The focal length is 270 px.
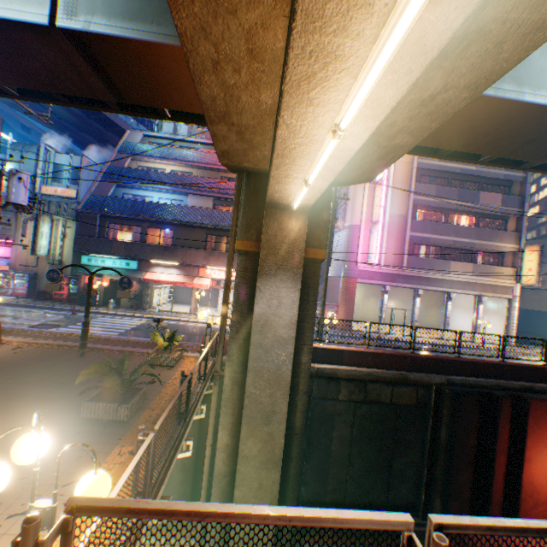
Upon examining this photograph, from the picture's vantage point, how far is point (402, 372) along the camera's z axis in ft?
40.8

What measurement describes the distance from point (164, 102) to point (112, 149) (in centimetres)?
5176

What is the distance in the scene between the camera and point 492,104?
5.45 m

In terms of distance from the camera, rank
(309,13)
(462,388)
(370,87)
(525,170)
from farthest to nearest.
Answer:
1. (462,388)
2. (525,170)
3. (370,87)
4. (309,13)

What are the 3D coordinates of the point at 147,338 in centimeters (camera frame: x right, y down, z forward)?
(-659, 342, 1429)

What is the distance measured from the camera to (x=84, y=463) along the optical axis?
5.02 m

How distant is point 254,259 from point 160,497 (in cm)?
672

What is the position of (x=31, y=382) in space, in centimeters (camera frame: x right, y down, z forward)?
(-698, 314, 788)

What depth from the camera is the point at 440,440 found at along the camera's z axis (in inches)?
469

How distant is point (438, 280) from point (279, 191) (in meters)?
21.5

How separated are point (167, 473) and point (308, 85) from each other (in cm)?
699

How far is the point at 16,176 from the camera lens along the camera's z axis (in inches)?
514

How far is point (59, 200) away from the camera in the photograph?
2319cm

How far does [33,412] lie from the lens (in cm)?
644

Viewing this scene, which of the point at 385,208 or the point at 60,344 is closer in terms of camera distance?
the point at 60,344

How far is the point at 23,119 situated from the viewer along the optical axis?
47844mm

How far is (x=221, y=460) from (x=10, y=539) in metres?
6.97

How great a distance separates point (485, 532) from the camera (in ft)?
6.45

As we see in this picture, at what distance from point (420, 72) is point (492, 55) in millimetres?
1277

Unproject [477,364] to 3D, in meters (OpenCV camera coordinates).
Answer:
(9.59, 4.28, 12.87)

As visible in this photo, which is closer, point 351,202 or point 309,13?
point 309,13

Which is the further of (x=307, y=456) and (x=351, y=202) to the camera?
(x=351, y=202)

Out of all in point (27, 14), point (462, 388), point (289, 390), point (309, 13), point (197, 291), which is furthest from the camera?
point (197, 291)
